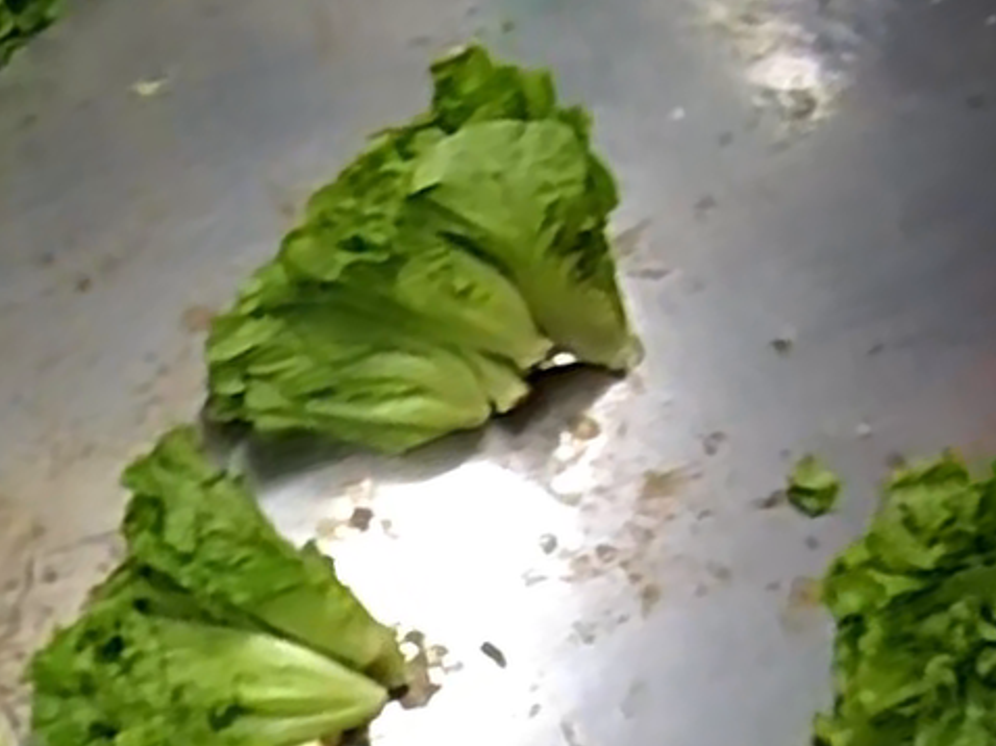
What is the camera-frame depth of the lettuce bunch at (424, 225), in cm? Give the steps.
Edges: (205, 344), (640, 346)
Real span across the line of sight ≈ 20.9 cm
Span in the image = √((640 − 205)² + (346 − 344)²) = 435 px
Focal length ≈ 1510 px
Distance = focal length × real span / span in the image = 1510 × 20.9 / 435 = 72.5 cm
